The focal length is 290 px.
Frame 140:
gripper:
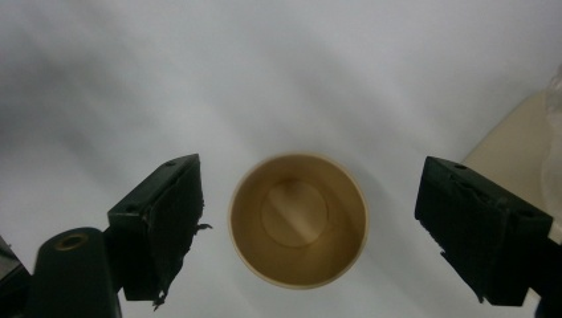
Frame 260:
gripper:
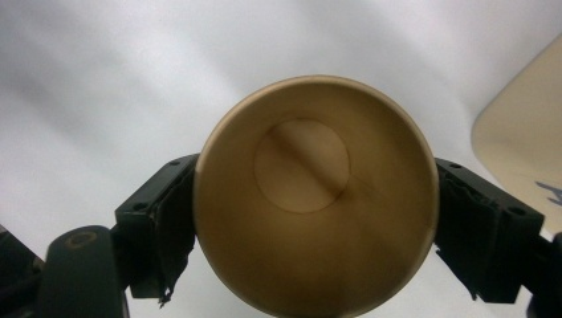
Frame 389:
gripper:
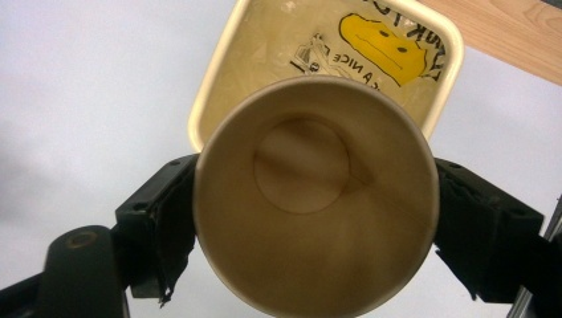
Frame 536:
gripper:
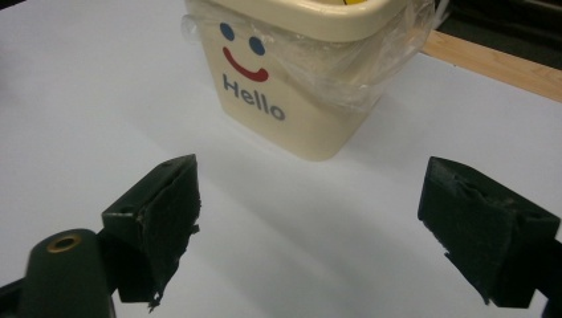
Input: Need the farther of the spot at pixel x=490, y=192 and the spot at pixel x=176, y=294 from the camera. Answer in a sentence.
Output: When the spot at pixel x=490, y=192 and the spot at pixel x=176, y=294 are compared by camera distance, the farther is the spot at pixel x=176, y=294.
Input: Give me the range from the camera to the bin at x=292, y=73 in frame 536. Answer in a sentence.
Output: The bin at x=292, y=73 in frame 536 sits 7.4 in from the camera.
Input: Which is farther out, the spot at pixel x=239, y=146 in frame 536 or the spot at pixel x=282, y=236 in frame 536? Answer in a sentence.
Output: Between the spot at pixel x=239, y=146 in frame 536 and the spot at pixel x=282, y=236 in frame 536, the one lying at greater depth is the spot at pixel x=239, y=146 in frame 536.
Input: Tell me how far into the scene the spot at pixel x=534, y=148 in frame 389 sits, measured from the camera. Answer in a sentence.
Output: The camera depth at the spot at pixel x=534, y=148 in frame 389 is 13.7 in.
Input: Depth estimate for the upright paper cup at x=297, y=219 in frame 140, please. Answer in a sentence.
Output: As far as I can tell, the upright paper cup at x=297, y=219 in frame 140 is 9.1 in from the camera.
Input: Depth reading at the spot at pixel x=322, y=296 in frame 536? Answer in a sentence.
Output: The range from the camera to the spot at pixel x=322, y=296 in frame 536 is 8.1 in.
